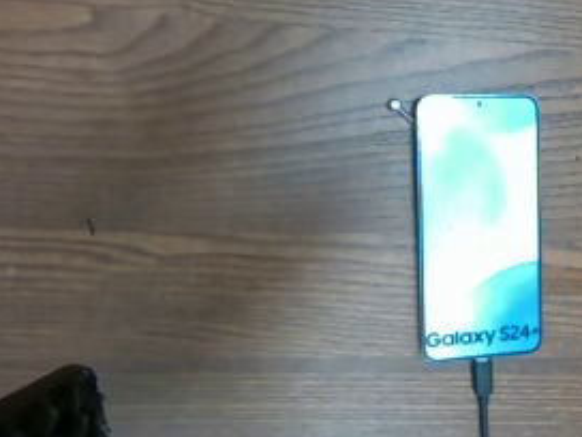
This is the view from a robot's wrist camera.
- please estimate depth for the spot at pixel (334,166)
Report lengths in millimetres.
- 410 millimetres or so.
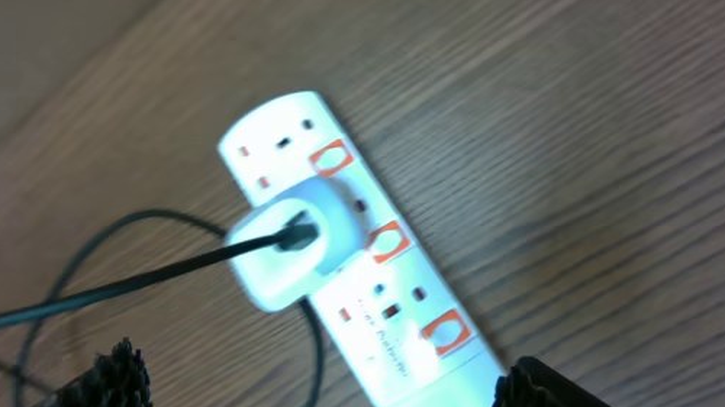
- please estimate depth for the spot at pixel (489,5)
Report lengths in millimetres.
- 266 millimetres or so.
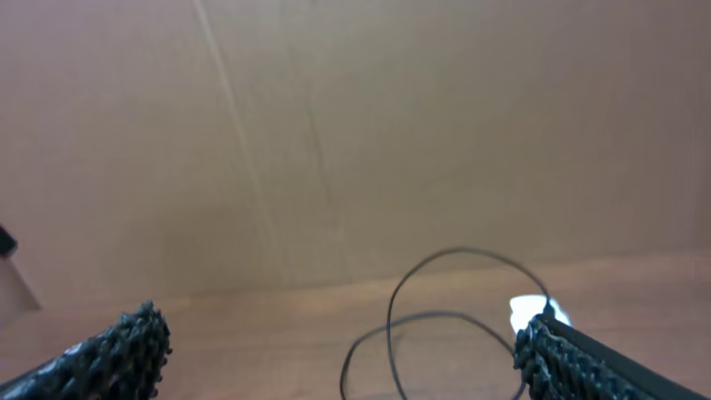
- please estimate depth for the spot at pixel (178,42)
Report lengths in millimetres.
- 608 millimetres or so.
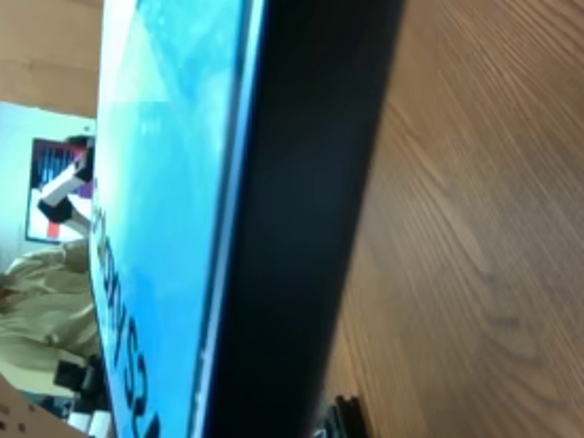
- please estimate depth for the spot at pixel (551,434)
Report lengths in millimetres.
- 387 millimetres or so.
